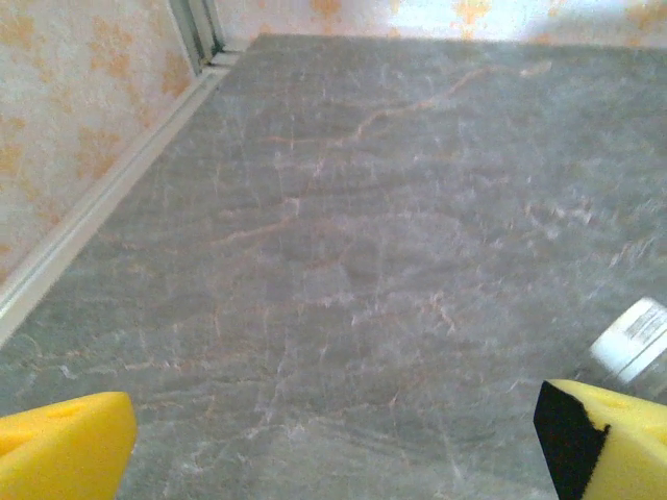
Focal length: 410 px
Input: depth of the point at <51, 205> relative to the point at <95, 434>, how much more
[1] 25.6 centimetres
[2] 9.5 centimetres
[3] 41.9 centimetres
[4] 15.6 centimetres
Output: 1
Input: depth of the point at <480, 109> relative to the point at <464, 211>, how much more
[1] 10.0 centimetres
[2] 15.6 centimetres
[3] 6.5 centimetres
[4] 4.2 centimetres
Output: 3
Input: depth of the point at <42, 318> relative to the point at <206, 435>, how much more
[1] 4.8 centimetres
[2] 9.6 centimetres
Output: 1
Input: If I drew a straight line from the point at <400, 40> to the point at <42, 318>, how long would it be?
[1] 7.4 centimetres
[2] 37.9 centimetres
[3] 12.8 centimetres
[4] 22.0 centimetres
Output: 2
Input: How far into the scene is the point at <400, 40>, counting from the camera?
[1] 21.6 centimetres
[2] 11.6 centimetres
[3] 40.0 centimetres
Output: 3
